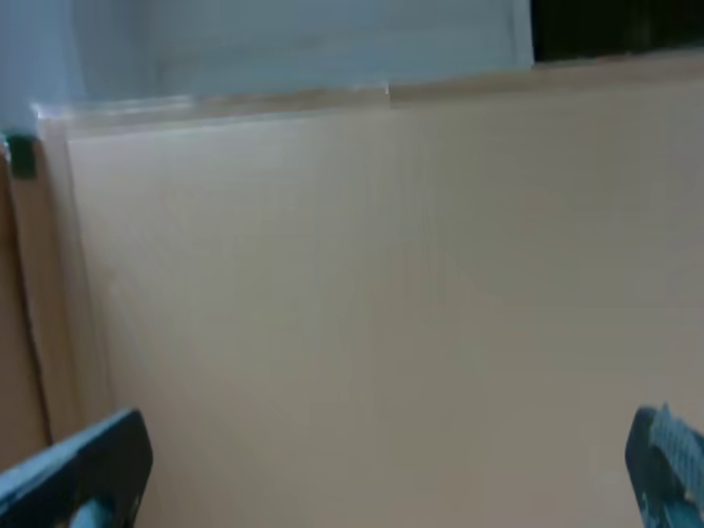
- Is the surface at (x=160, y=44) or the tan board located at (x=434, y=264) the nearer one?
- The tan board located at (x=434, y=264).
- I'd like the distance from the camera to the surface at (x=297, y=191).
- Approx. 70.3 cm.
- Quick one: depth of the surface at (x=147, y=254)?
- Approx. 76.4 cm.
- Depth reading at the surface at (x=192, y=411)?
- Approx. 78.0 cm.
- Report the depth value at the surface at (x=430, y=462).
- Approx. 70.9 cm.
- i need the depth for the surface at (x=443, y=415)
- Approx. 69.6 cm.
